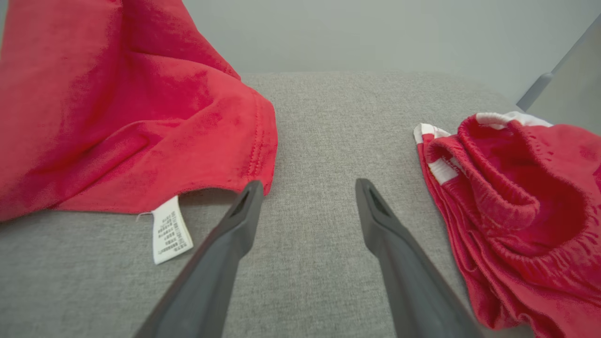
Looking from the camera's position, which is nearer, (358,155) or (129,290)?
(129,290)

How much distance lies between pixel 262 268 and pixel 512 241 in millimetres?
140

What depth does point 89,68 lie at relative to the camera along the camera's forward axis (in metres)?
0.15

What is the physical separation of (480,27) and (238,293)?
0.71m

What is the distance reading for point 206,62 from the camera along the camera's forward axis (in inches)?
8.18

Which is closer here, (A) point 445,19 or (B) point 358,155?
(B) point 358,155

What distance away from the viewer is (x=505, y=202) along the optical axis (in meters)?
0.11

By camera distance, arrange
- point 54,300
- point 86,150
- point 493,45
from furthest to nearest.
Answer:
point 493,45 → point 86,150 → point 54,300

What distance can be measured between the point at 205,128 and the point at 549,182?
0.21 meters

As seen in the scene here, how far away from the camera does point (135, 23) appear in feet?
0.59

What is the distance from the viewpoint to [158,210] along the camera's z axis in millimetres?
136

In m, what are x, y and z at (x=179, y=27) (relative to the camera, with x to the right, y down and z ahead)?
(-0.102, -0.120, 0.194)

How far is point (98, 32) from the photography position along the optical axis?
154 millimetres

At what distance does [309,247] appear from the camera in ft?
0.45

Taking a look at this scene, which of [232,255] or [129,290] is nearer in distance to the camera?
[232,255]

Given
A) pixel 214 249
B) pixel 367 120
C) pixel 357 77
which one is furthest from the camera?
pixel 357 77

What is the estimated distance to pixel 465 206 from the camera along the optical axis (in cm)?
14.9

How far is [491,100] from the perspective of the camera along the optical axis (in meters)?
0.27

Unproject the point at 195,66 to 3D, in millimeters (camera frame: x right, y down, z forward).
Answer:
(-82, -80, 181)

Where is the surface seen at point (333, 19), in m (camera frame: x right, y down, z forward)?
(0.072, -0.314, 0.485)

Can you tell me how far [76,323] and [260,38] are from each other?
0.53 meters

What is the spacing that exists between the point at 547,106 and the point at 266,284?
100.2 centimetres

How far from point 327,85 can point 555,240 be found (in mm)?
225
